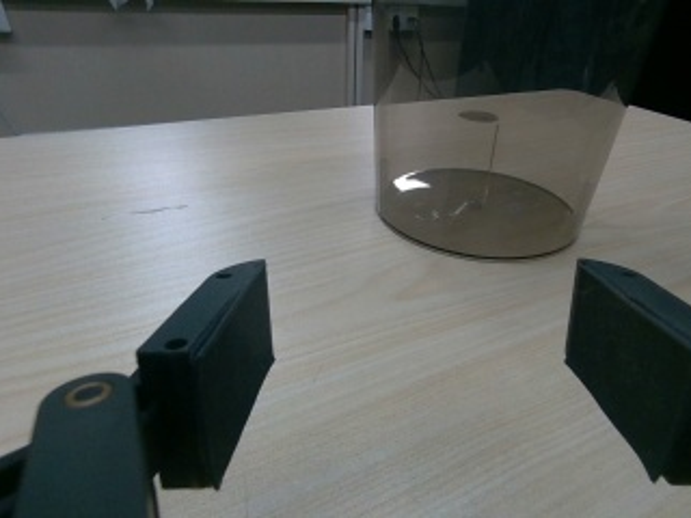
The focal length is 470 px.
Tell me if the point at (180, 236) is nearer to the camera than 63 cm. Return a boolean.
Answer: True
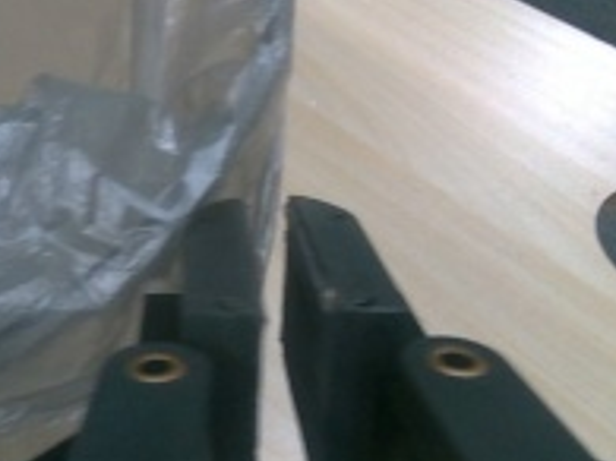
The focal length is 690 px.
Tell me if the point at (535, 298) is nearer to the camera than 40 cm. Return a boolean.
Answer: True
